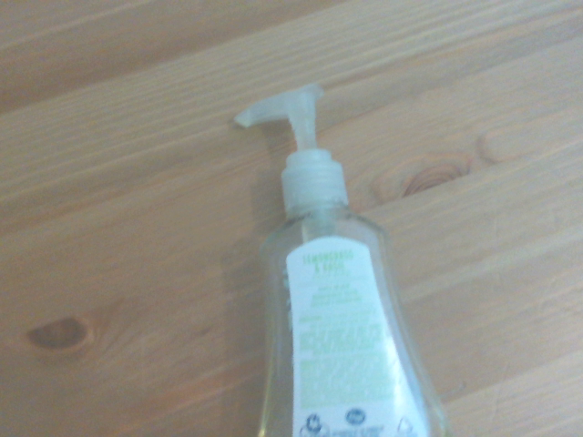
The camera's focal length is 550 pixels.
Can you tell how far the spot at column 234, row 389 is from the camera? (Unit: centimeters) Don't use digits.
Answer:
twenty-four centimetres
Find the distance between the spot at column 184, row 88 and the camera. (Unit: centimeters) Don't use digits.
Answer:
twenty-seven centimetres
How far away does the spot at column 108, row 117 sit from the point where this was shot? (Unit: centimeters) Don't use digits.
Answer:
twenty-six centimetres
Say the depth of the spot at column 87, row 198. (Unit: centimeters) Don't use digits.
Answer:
twenty-five centimetres
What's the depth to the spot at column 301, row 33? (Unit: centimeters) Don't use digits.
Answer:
twenty-seven centimetres
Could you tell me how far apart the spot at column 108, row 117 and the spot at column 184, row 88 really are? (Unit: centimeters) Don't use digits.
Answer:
four centimetres
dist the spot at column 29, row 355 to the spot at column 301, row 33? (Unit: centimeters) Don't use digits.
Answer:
nineteen centimetres
